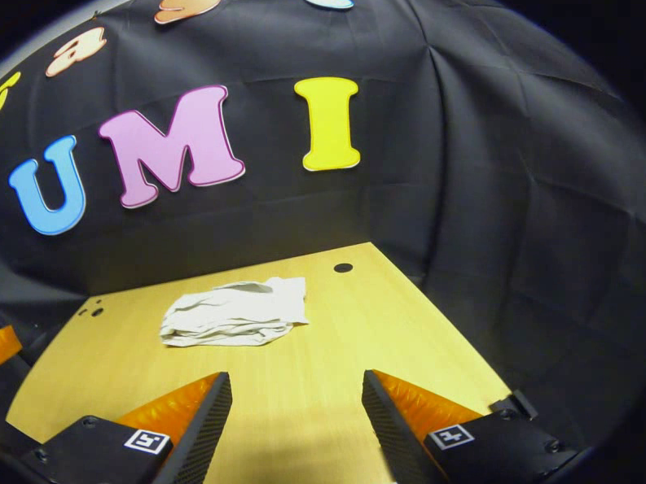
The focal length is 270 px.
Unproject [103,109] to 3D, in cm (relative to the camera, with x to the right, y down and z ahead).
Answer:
(-56.5, -43.8, 42.2)

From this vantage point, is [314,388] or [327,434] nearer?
[327,434]

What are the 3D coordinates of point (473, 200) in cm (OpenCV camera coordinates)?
(46.3, -15.2, 69.5)

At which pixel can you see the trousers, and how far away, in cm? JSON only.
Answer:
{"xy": [235, 313], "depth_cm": 53.3}

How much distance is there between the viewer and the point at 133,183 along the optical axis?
560mm

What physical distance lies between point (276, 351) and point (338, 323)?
150 mm

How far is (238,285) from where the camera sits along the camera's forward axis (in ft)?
2.00

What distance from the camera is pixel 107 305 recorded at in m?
0.65

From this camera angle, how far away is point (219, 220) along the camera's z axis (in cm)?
70.5

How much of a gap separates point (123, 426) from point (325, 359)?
1.434 feet

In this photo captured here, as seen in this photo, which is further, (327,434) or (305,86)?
(305,86)

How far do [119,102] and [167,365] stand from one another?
2.525 feet

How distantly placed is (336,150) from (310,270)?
1.319 ft

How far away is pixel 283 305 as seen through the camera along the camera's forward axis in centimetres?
58.3

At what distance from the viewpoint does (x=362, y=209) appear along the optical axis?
0.82 m

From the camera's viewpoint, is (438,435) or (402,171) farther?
(402,171)

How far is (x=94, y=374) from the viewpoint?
35.9 centimetres

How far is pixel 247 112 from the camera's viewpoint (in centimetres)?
58.2
